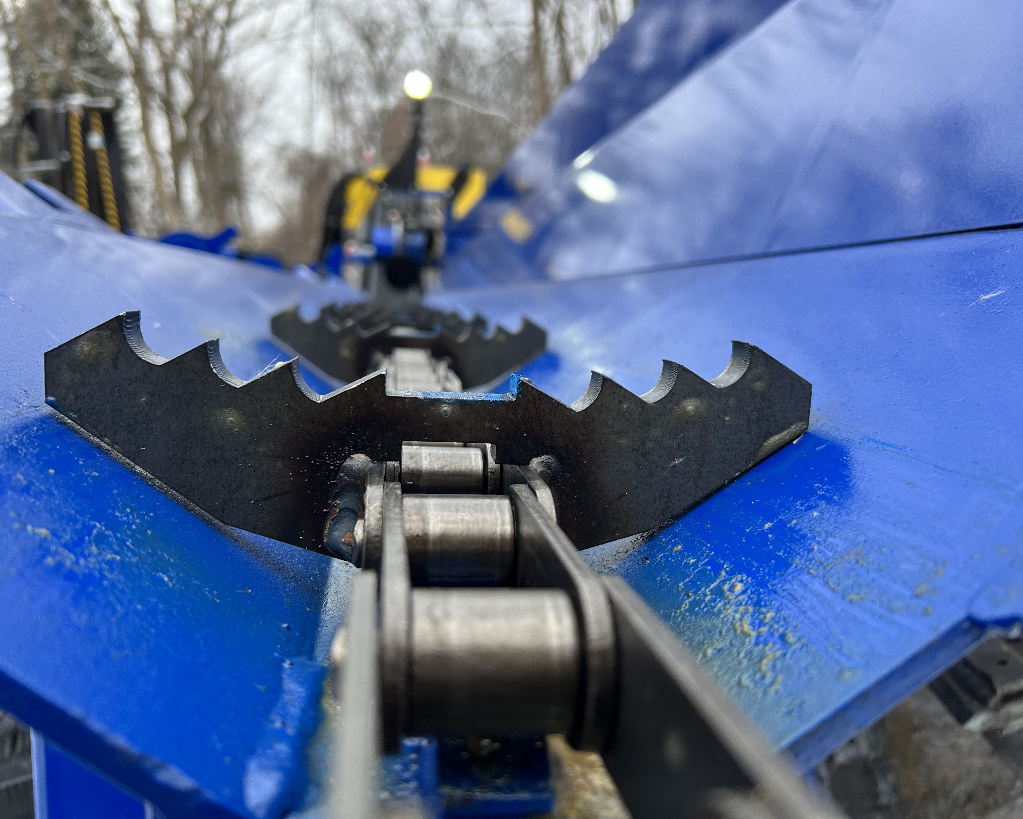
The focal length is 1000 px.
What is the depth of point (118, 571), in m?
0.265
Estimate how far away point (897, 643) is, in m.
0.257
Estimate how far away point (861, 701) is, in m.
0.255
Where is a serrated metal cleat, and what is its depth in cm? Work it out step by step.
Pixel: (311, 435)
Edges: (50, 404), (797, 435)
Apparent size = sqrt((797 - 50)^2 + (435 - 404)^2) = 748 px
True size ≈ 21.5 cm
Distance from the camera = focal length * true size / apparent size = 1000 * 21.5 / 748 = 28.7 cm
